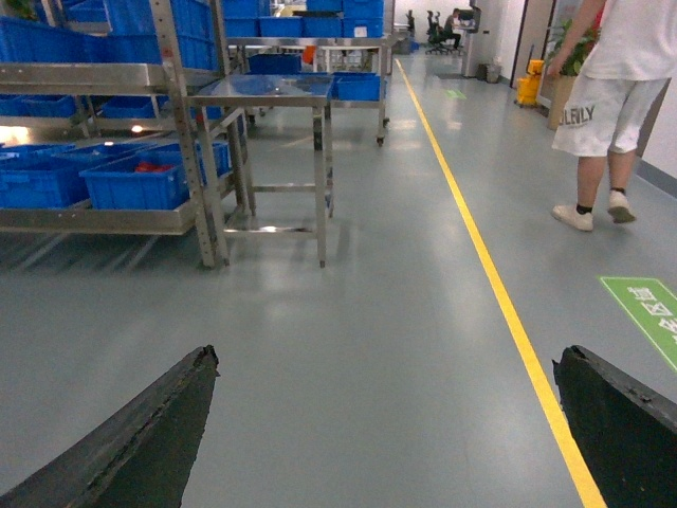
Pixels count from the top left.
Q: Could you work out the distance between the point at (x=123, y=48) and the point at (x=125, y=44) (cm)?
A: about 1.7 centimetres
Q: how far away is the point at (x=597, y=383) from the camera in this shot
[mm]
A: about 87 millimetres
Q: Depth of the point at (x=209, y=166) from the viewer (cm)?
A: about 178.9 centimetres
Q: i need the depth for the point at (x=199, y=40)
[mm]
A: about 1989 millimetres
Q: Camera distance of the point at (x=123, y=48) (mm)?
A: about 1874 millimetres
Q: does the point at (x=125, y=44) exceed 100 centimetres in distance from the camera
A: yes
